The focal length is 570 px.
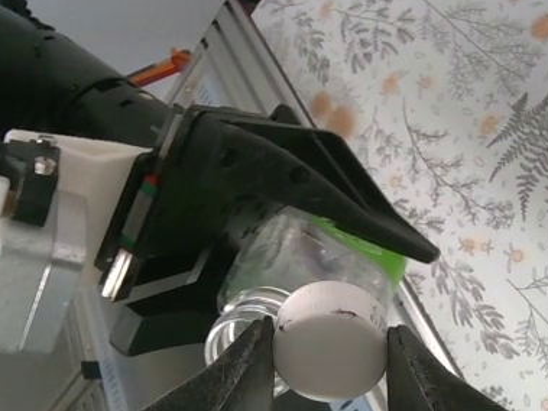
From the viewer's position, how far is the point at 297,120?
609mm

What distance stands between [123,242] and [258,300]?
5.9 centimetres

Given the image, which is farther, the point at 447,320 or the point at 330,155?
the point at 447,320

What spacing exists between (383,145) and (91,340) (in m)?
0.600

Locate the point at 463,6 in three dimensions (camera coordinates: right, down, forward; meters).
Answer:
(0.161, -0.168, 0.482)

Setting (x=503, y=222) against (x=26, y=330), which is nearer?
(x=26, y=330)

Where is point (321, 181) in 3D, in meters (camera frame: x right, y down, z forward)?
(0.019, -0.009, 0.223)

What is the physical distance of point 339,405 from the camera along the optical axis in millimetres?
500

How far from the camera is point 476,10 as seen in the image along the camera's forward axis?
1.543 ft

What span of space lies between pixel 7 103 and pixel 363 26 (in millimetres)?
407

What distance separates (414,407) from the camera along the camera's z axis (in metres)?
0.093

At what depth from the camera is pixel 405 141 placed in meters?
0.500

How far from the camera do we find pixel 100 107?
0.251 m

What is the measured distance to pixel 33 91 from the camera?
243mm

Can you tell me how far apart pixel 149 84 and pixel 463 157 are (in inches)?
20.47

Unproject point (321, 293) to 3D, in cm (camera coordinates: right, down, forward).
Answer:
(1.2, 2.1, 13.7)

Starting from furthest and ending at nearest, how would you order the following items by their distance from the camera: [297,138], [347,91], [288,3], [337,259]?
[288,3]
[347,91]
[297,138]
[337,259]

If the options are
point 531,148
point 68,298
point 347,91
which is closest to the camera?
point 68,298

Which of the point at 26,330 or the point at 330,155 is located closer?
the point at 26,330

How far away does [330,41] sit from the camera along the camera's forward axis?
602 mm

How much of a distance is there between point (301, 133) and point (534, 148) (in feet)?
0.775

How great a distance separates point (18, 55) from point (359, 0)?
0.418m

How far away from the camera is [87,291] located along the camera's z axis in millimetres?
936
